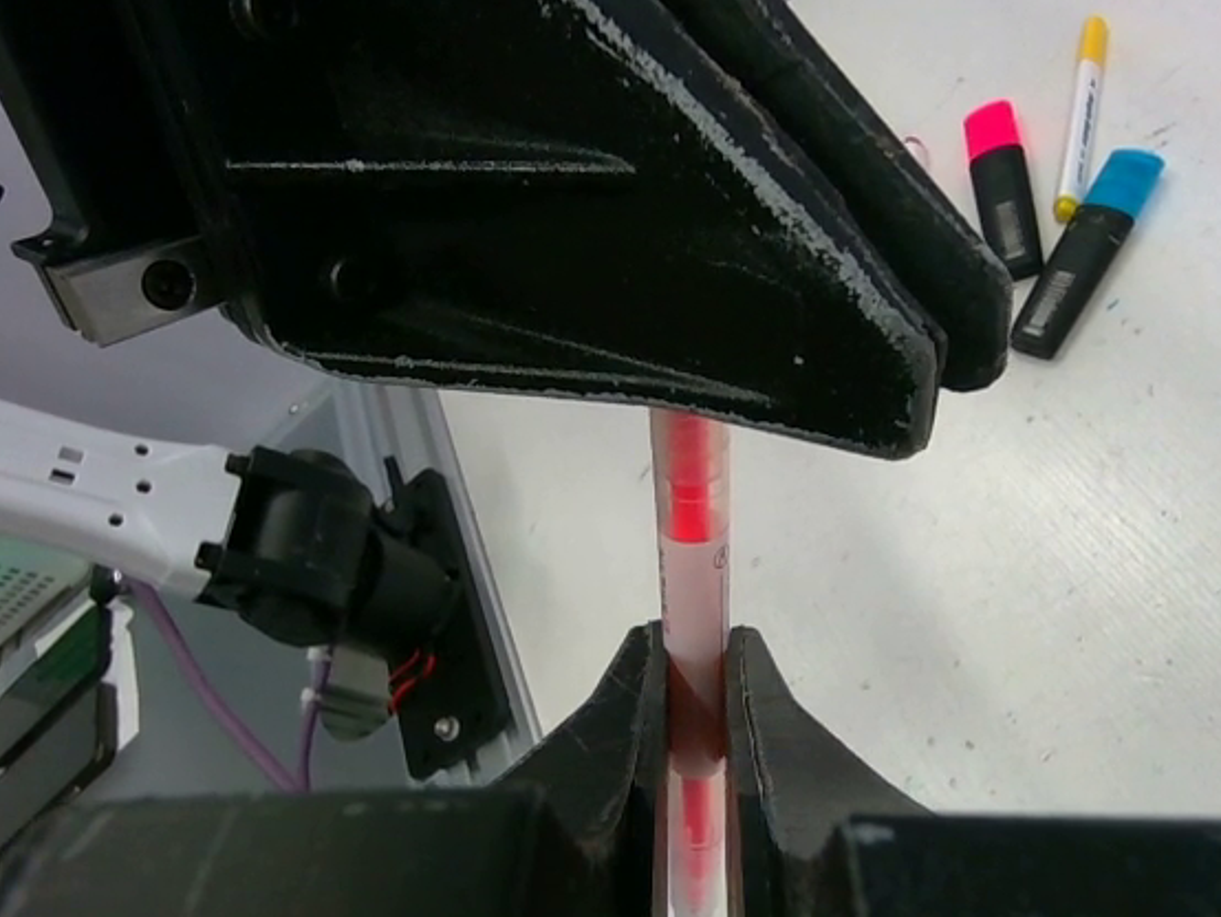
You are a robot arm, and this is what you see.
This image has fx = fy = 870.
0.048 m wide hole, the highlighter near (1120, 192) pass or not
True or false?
True
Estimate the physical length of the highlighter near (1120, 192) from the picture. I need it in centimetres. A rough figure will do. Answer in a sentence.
The object referred to as the highlighter near (1120, 192) is roughly 11 cm long.
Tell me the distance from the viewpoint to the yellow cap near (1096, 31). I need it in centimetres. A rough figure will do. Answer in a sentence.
The yellow cap near (1096, 31) appears at a camera distance of 44 cm.
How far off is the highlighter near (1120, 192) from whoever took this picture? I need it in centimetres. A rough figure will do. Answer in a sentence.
In this image, the depth of the highlighter near (1120, 192) is roughly 39 cm.
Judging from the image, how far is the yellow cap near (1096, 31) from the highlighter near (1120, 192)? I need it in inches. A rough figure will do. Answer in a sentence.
distance from the yellow cap near (1096, 31) to the highlighter near (1120, 192) is roughly 5 in
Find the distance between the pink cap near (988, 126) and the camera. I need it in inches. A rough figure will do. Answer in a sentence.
The depth of the pink cap near (988, 126) is 17 in.
